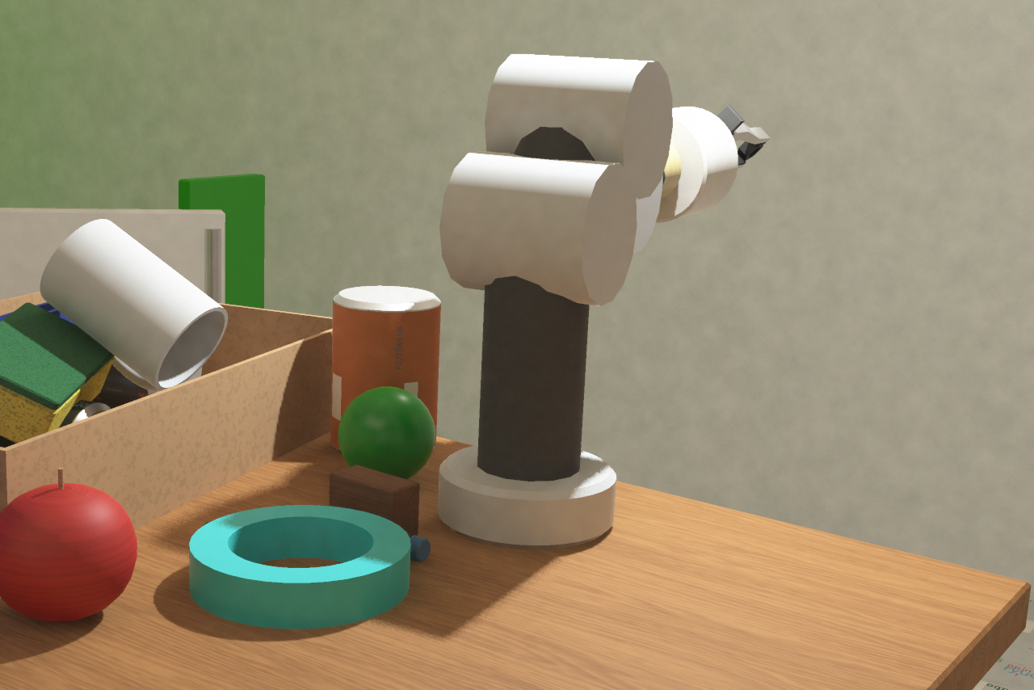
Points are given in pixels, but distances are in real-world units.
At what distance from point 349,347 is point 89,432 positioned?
0.735ft

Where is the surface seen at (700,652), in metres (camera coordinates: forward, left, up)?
(0.683, -0.089, -0.149)

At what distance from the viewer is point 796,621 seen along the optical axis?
0.725 meters

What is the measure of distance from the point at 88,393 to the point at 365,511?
0.673 feet

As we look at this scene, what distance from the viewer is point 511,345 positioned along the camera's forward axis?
0.805 meters

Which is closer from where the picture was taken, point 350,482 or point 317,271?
point 350,482

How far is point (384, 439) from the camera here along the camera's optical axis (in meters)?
0.880

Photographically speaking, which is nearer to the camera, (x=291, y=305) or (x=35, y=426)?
(x=35, y=426)

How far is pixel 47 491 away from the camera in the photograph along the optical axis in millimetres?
675

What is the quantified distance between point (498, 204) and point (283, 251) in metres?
3.217

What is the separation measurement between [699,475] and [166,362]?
2633mm

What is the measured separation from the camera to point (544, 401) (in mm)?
810

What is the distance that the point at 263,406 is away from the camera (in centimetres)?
93.0

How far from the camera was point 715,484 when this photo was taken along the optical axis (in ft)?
11.222

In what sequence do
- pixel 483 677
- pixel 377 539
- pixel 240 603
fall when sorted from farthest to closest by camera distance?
pixel 377 539, pixel 240 603, pixel 483 677

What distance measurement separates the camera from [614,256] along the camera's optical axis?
81.0 centimetres

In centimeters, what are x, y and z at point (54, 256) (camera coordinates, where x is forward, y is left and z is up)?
(87.1, 28.7, 5.5)

